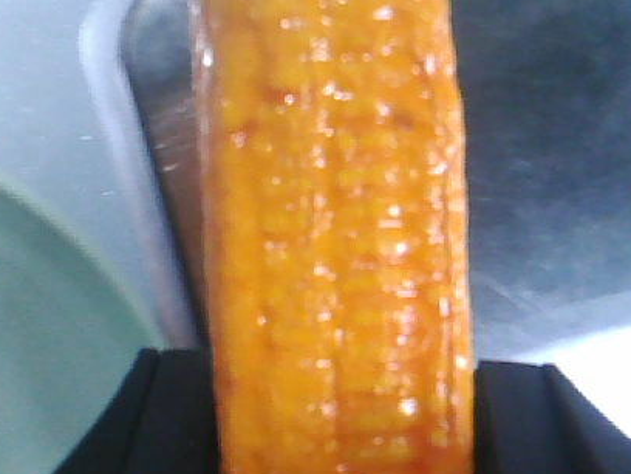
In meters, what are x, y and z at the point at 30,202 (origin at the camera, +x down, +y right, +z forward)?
(-0.007, -0.060, 0.163)

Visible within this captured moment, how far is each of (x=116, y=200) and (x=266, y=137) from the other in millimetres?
119

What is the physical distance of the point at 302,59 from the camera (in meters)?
0.09

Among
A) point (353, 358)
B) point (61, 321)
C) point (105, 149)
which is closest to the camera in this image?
point (353, 358)

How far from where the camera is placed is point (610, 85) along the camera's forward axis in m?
0.20

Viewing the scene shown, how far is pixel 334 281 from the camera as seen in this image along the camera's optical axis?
0.09 m

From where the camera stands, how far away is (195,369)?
10.3cm

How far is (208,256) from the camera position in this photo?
91 mm

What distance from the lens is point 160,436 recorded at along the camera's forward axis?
0.299 feet

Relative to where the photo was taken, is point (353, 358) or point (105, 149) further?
point (105, 149)

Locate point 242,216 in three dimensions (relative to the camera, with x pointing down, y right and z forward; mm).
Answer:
(-2, -8, 87)

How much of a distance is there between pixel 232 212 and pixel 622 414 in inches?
5.34

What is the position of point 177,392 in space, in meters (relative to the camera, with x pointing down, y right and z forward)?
(0.020, -0.018, 0.098)

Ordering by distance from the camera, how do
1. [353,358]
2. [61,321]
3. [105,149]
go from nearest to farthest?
[353,358] → [61,321] → [105,149]

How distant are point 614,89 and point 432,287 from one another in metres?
0.13

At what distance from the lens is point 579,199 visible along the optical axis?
188 mm

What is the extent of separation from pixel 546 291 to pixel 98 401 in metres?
0.11

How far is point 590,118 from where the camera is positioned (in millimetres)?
193

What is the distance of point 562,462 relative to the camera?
3.49 inches

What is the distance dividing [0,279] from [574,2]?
0.16 meters

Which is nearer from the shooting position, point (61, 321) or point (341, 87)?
point (341, 87)

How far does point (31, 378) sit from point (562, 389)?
12.7cm
